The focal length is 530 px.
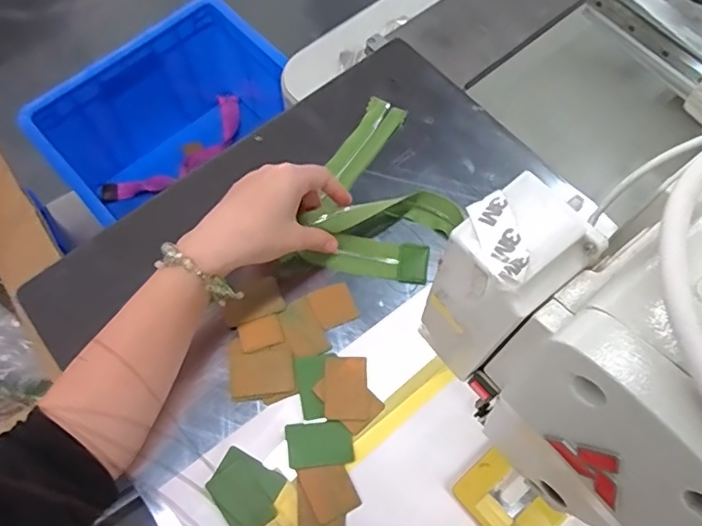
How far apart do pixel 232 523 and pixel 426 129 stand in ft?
1.31

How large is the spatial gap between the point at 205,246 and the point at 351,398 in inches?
6.48

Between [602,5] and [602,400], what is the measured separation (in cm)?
48.4

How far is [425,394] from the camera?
425 mm

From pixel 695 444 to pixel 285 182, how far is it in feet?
1.02

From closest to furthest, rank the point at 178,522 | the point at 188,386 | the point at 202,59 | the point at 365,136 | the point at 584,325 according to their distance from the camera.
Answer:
1. the point at 584,325
2. the point at 178,522
3. the point at 188,386
4. the point at 365,136
5. the point at 202,59

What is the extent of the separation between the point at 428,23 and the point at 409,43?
4.1 cm

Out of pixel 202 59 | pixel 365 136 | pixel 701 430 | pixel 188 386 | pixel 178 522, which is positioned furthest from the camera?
pixel 202 59

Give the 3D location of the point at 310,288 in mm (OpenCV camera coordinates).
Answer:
(-36, 24, 473)

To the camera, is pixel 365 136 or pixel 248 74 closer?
pixel 365 136

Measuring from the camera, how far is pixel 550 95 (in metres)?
0.57

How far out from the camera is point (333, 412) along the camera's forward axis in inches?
16.26

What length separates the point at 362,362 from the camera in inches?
17.25

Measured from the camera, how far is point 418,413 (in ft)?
1.37

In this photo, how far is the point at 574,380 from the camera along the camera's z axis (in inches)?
7.67

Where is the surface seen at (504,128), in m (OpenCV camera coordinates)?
(0.151, -0.131, 0.543)

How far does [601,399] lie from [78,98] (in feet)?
2.83

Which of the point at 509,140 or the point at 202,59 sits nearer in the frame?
the point at 509,140

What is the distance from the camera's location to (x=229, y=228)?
0.39 metres

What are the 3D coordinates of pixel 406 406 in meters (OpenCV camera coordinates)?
(0.044, 0.116, 0.421)

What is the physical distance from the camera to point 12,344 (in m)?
0.72

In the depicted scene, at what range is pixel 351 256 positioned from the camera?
1.546 feet

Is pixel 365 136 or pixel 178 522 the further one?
pixel 365 136
